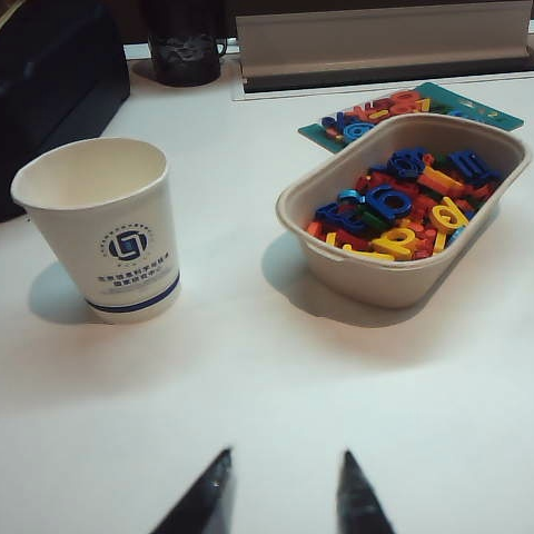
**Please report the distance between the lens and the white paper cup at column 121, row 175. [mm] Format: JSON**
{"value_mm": 289}

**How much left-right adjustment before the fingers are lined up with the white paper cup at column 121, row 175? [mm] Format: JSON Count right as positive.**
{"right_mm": -115}

